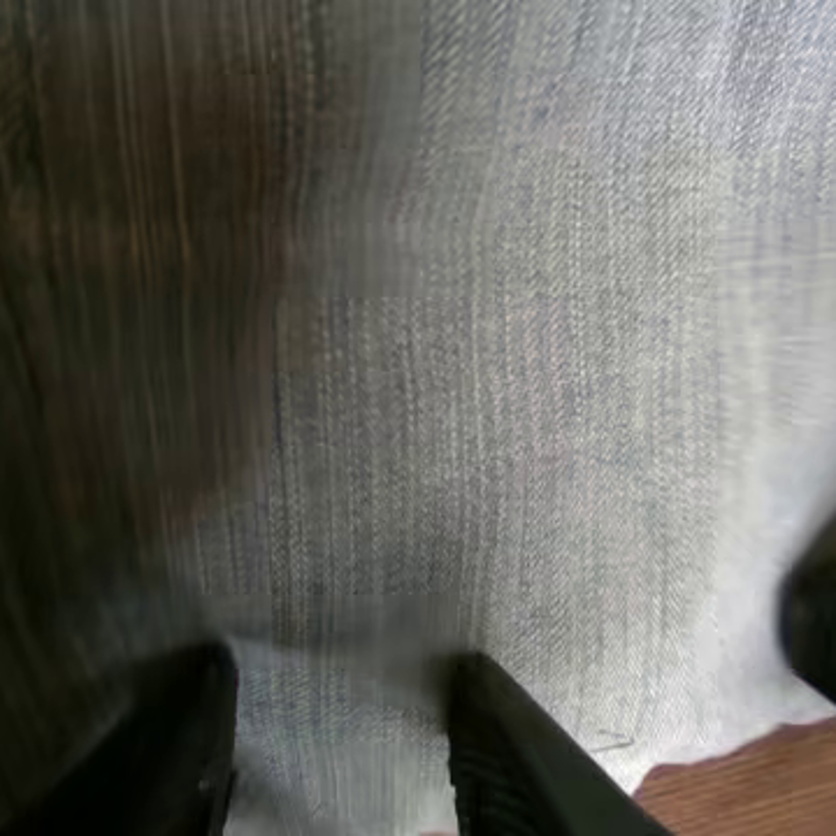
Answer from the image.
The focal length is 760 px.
To line the gripper up with the cloth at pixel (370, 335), it should move 0 centimetres right and 4 centimetres up.
From the lens, the cloth is about 9 centimetres away.
